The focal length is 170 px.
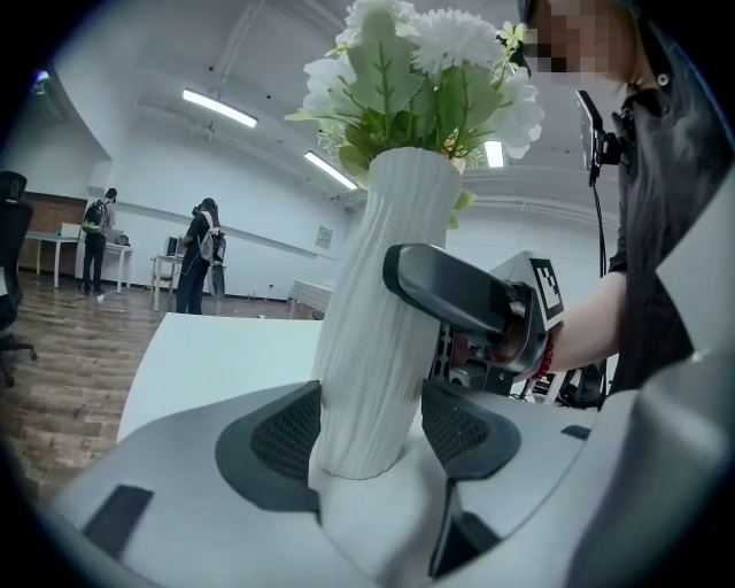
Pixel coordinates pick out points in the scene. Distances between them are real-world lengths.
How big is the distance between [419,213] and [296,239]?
16.318ft

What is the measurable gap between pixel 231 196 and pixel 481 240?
5.437 meters

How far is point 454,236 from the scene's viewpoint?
342.3cm

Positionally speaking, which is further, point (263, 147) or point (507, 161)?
point (263, 147)

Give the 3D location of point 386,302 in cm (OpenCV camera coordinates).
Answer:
(0.9, 0.4, 8.9)

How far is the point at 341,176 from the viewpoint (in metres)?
3.085

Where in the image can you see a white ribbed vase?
[374, 309]

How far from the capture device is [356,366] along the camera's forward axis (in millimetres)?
83

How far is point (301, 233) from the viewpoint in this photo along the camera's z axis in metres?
4.464

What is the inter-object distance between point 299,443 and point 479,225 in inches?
160.43

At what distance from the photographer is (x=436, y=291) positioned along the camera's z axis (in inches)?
2.90

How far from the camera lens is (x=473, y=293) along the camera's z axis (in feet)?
0.254

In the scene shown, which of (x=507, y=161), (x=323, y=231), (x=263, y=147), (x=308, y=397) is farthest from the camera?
(x=323, y=231)

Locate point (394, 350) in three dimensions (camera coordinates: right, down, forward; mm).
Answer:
(13, 28, 84)

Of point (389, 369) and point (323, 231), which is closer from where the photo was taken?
point (389, 369)

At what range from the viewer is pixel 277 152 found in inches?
117.00

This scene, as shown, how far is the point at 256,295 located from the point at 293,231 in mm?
1947

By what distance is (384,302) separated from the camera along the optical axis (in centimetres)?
8.9
